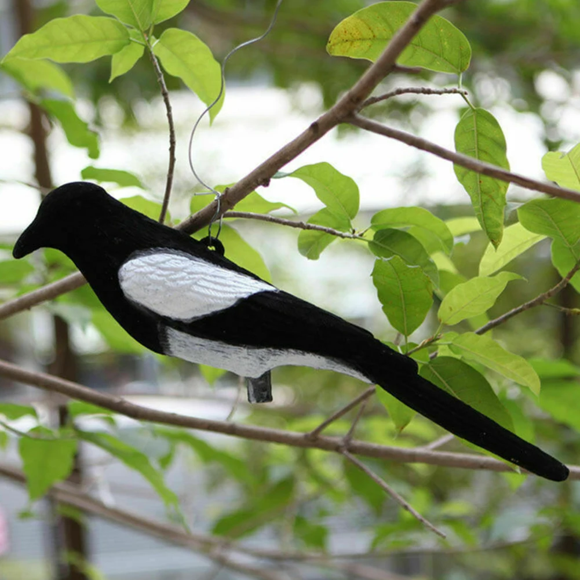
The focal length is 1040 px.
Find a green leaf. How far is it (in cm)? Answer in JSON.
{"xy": [478, 185], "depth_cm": 61.0}
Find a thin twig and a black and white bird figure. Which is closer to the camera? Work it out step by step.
Thin twig: at (171, 134), depth ≈ 64.5 cm
Black and white bird figure: at (236, 312), depth ≈ 58.1 cm
Compare the depths: 58.1 < 64.5
Closer to the camera: black and white bird figure
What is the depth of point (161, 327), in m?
0.605
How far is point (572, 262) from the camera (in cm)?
68.3
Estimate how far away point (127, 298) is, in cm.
61.0
